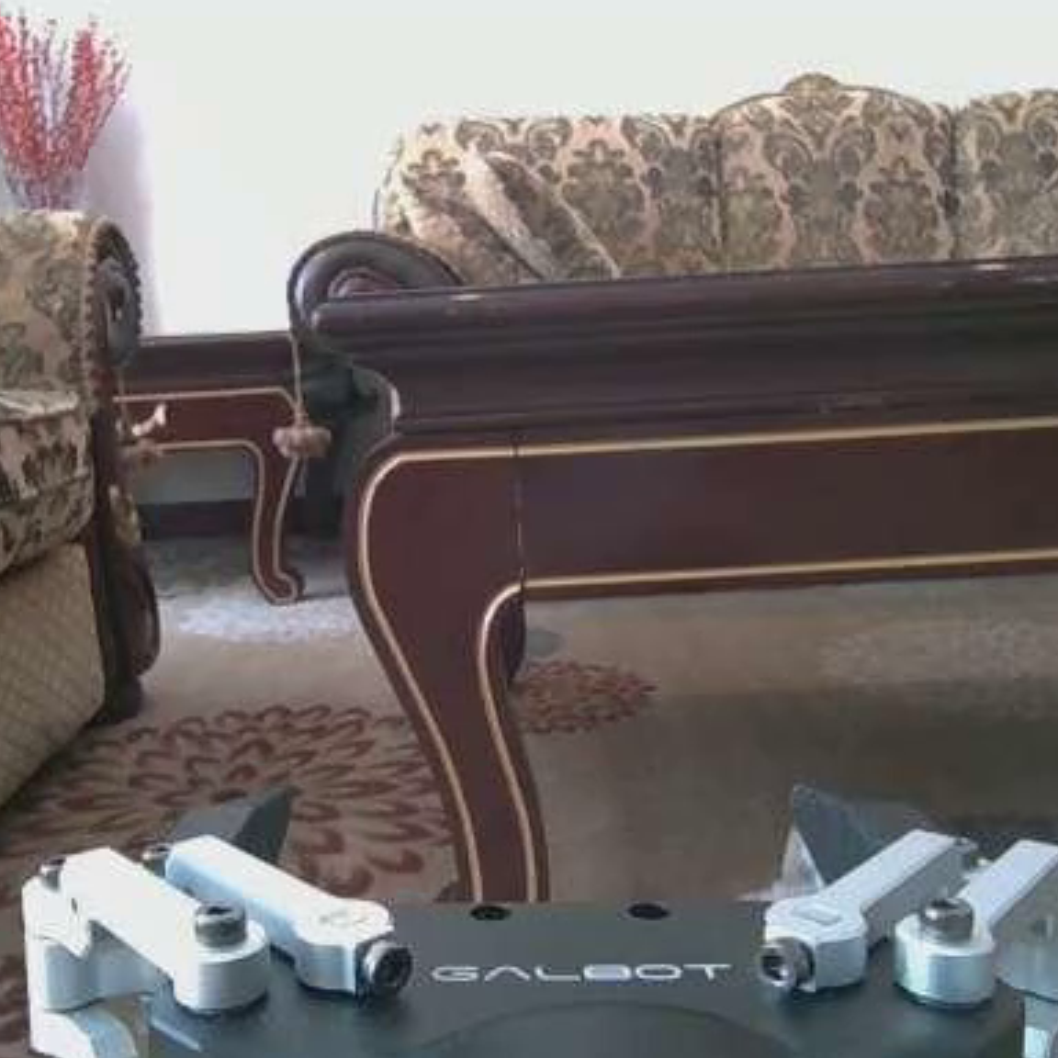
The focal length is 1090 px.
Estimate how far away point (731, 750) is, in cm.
122.7
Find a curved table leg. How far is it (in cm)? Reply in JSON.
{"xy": [433, 511], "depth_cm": 73.0}
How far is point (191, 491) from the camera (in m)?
2.67
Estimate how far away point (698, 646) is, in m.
1.63
